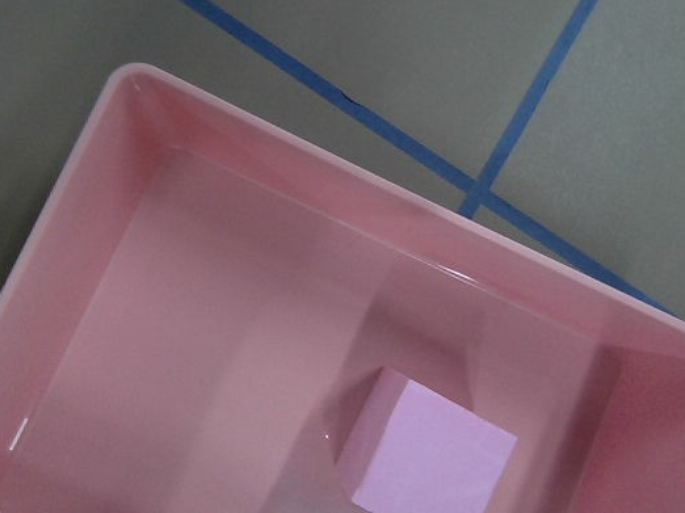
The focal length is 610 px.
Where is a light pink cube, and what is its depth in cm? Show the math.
Position in the image: (428, 472)
Edges: (356, 428), (490, 497)
Span in the image = √((490 - 356)² + (497 - 428)²) = 151 px
Real span ≈ 7.7 cm
Distance from the camera = focal length · real span / span in the image = 610 · 7.7 / 151 = 31.1 cm
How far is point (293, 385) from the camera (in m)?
0.349
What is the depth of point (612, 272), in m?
0.379
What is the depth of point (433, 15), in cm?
38.2
